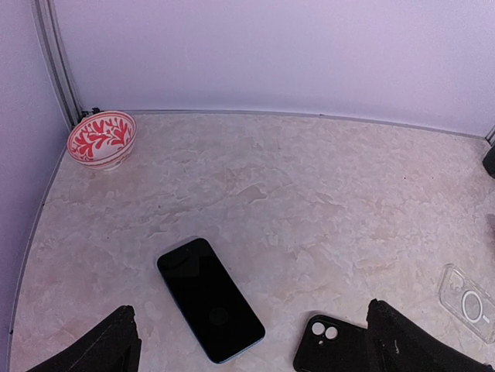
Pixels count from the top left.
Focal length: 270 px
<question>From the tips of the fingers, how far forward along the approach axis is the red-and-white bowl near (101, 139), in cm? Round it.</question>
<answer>About 35 centimetres.</answer>
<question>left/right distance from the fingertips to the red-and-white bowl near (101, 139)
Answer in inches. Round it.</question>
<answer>10 inches to the left.</answer>
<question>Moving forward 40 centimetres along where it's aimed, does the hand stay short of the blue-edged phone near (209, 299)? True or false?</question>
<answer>False.</answer>
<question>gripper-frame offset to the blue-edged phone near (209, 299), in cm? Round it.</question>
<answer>4 centimetres to the left, 16 centimetres down, 15 centimetres forward.</answer>
